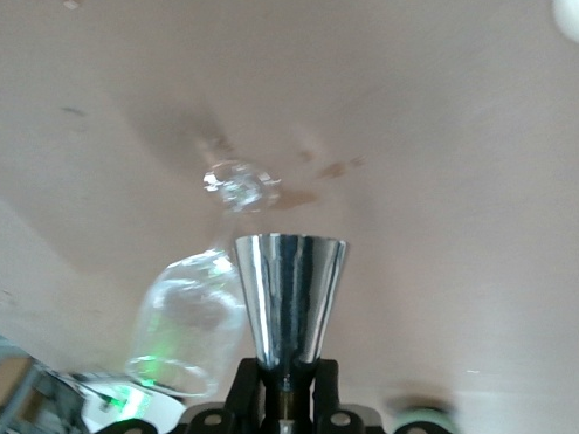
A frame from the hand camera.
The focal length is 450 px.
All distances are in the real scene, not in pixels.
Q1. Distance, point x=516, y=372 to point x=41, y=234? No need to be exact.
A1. 66 cm.

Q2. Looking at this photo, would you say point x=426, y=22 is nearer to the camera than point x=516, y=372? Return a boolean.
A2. True

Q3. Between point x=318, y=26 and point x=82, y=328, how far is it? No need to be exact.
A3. 65 cm.

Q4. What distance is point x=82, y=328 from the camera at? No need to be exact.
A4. 76 cm.

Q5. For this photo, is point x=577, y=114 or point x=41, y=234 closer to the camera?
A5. Point x=577, y=114.

